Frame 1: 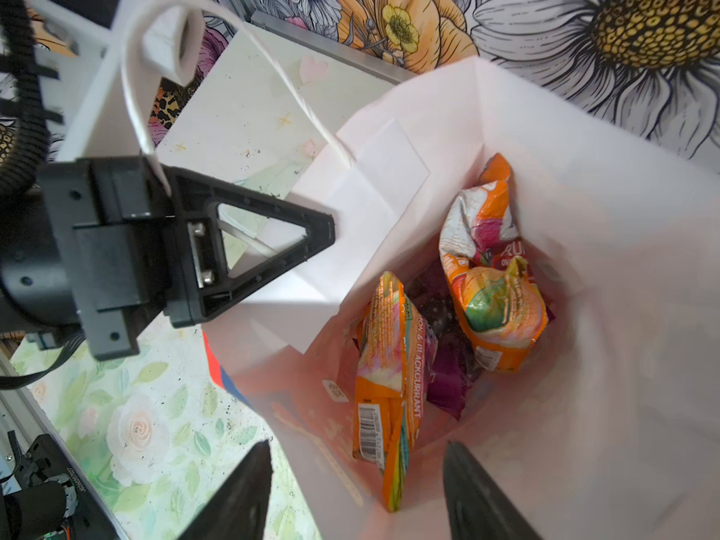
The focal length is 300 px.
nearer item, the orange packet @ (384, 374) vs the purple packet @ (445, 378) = orange packet
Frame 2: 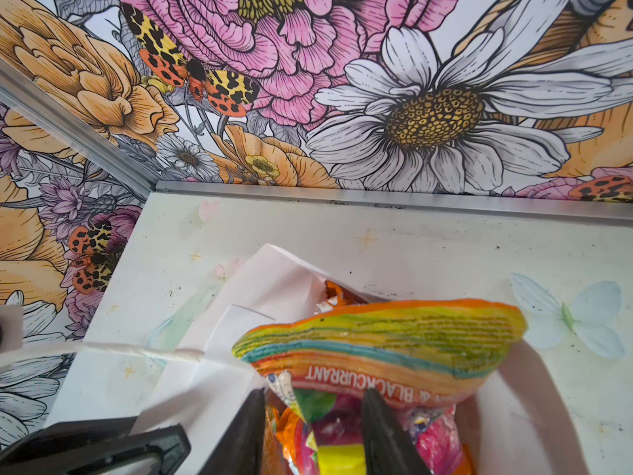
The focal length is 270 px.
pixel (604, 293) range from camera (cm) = 31
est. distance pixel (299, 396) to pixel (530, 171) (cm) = 39
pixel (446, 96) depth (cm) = 28
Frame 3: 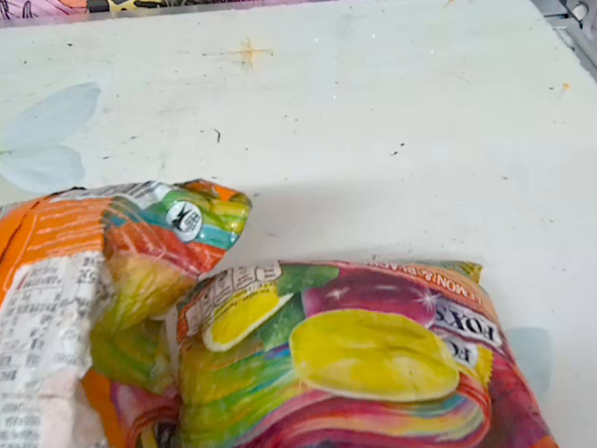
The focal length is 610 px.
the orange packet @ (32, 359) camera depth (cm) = 16
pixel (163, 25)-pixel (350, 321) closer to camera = pixel (350, 321)
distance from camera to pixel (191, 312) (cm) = 21
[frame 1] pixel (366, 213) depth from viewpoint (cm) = 18
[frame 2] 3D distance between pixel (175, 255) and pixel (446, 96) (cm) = 51
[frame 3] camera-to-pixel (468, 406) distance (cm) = 18
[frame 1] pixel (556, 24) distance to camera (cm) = 32
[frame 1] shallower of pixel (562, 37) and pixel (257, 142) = pixel (562, 37)
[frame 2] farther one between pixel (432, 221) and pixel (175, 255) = pixel (175, 255)
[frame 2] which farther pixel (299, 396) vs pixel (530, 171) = pixel (530, 171)
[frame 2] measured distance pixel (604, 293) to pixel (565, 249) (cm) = 6
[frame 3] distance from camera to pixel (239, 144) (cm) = 32
